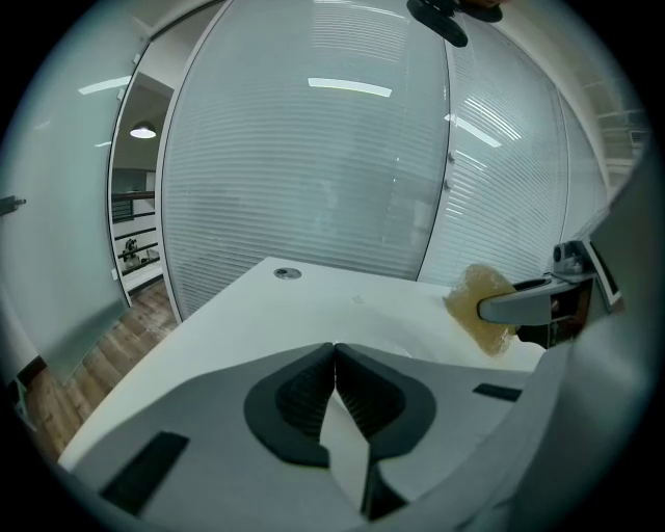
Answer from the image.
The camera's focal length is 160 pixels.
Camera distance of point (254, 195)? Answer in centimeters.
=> 45.4 centimeters or so.
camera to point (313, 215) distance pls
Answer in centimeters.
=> That's 47.0 centimeters.
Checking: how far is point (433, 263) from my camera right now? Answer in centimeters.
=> The camera is 51.0 centimeters from point (433, 263).
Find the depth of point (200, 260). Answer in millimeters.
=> That's 536 millimeters.
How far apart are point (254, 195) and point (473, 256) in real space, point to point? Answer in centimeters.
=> Around 84.0 centimeters, point to point.
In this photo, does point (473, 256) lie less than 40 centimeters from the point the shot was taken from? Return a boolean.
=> false
